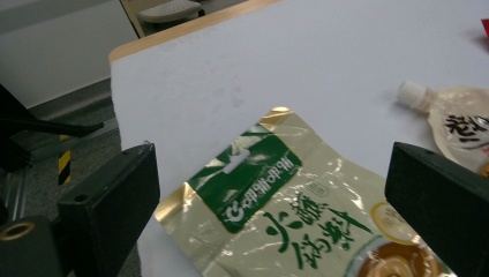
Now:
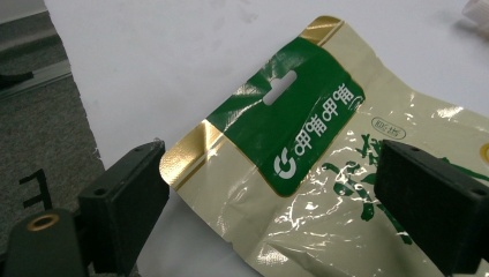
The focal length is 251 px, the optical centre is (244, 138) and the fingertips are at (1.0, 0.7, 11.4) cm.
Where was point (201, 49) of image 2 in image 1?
[201, 127]
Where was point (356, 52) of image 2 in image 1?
[299, 132]
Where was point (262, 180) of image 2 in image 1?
[217, 222]
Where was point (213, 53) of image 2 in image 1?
[209, 131]
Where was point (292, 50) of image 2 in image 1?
[248, 134]
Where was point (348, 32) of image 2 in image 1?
[294, 119]
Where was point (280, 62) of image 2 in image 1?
[238, 144]
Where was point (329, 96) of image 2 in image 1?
[273, 165]
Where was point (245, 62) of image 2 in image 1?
[227, 138]
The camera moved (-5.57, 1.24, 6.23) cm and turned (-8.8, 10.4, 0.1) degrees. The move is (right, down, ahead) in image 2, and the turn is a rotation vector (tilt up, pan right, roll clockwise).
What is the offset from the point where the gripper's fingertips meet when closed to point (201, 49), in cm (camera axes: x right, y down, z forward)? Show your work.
In image 1: (201, 127)
Lens distortion: small
Corrected for the turn = (201, 127) rotated by (8.8, -10.4, -0.1) degrees = (151, 86)
Parallax in x = 151 − 201 = -50 px
Pixels from centre = 151 − 244 = -93 px
Depth = (focal length × move right − pixels from centre × move ahead) ÷ parallax = (251 × (-5.57) − (-93) × 6.23) ÷ (-50) = (-1398.07 − (-579.39)) ÷ (-50) = -818.68 ÷ (-50) = 16.4 cm
Right of the camera = (x − centre x) × depth ÷ focal length = (201 − 244) × 16.4 ÷ 251 = -2.8 cm
Down from the camera = (y − centre y) × depth ÷ focal length = (49 − 138) × 16.4 ÷ 251 = -5.8 cm
Offset = (right, down, depth) − fingertips = (-2.8, -5.8, 16.4) − (1.0, 0.7, 11.4) = (-3.8, -6.5, 5.0) cm
Would the fingertips close on that exact spot? no
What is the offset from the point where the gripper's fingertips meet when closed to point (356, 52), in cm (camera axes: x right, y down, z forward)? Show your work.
In image 1: (299, 132)
Lens distortion: small
Corrected for the turn = (299, 132) rotated by (8.8, -10.4, -0.1) degrees = (253, 93)
Parallax in x = 253 − 356 = -103 px
Pixels from centre = 253 − 244 = 9 px
Depth = (focal length × move right − pixels from centre × move ahead) ÷ parallax = (251 × (-5.57) − 9 × 6.23) ÷ (-103) = (-1398.07 − 56.07) ÷ (-103) = -1454.14 ÷ (-103) = 14.1 cm
Right of the camera = (x − centre x) × depth ÷ focal length = (356 − 244) × 14.1 ÷ 251 = 6.3 cm
Down from the camera = (y − centre y) × depth ÷ focal length = (52 − 138) × 14.1 ÷ 251 = -4.8 cm
Offset = (right, down, depth) − fingertips = (6.3, -4.8, 14.1) − (1.0, 0.7, 11.4) = (5.3, -5.5, 2.7) cm
Would the fingertips close on that exact spot? no
